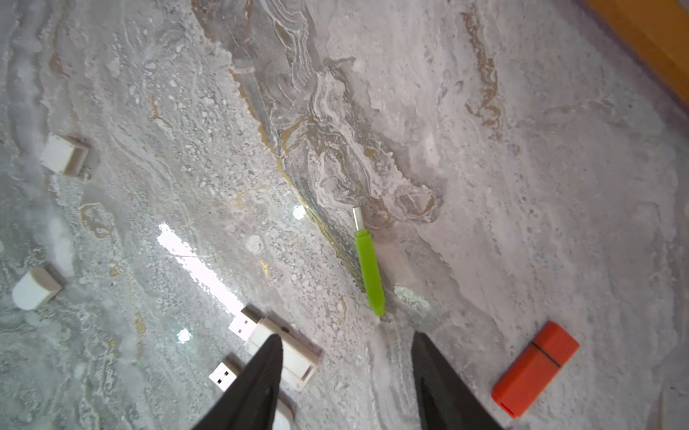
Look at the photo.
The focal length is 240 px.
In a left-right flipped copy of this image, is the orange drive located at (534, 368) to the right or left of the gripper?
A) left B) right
A
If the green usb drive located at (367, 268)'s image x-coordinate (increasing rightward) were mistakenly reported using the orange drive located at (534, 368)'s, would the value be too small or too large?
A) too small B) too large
B
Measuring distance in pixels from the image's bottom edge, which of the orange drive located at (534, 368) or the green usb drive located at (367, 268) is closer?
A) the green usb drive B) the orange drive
B
